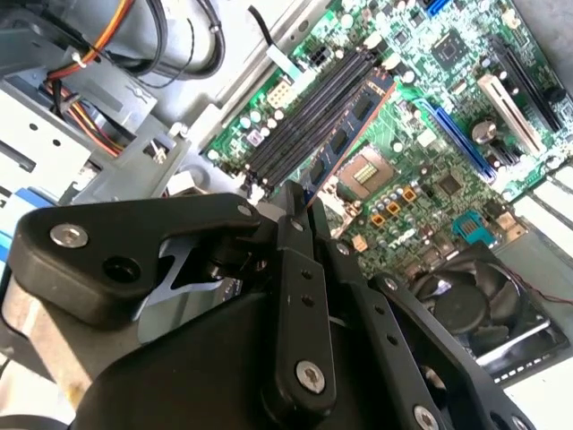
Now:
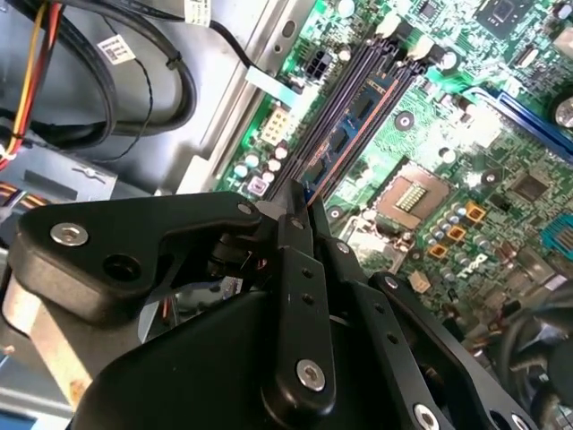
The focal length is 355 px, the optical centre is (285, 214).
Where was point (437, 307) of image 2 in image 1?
[369, 270]
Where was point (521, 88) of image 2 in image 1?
[453, 108]
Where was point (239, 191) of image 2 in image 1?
[239, 140]
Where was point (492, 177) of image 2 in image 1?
[425, 171]
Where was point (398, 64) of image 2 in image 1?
[375, 69]
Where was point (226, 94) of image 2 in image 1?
[246, 62]
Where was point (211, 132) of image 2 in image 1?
[228, 88]
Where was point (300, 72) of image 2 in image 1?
[305, 58]
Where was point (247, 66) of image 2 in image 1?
[269, 44]
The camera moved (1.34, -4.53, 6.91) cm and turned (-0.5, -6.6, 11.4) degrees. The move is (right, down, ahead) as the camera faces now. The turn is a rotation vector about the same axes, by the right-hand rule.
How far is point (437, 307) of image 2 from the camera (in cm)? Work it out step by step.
Match in image 1: (369, 270)
Lens distortion: small
Corrected for the turn = (369, 270) rotated by (0.5, 6.6, -11.4) degrees = (423, 246)
Shift in y = 246 − 307 = -61 px
Pixels from centre = 246 − 214 = 32 px
Depth = (focal length × move down − pixels from centre × move ahead) ÷ shift = (355 × (-4.53) − 32 × 6.91) ÷ (-61) = (-1608.15 − 221.12) ÷ (-61) = -1829.27 ÷ (-61) = 30.0 cm
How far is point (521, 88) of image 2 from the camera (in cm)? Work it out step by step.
Match in image 1: (453, 108)
Lens distortion: small
Corrected for the turn = (453, 108) rotated by (0.5, 6.6, -11.4) degrees = (480, 61)
Shift in x = 480 − 521 = -41 px
Pixels from centre = 480 − 285 = 195 px
Depth = (focal length × move right − pixels from centre × move ahead) ÷ shift = (355 × 1.34 − 195 × 6.91) ÷ (-41) = (475.7 − 1347.45) ÷ (-41) = -871.75 ÷ (-41) = 21.3 cm
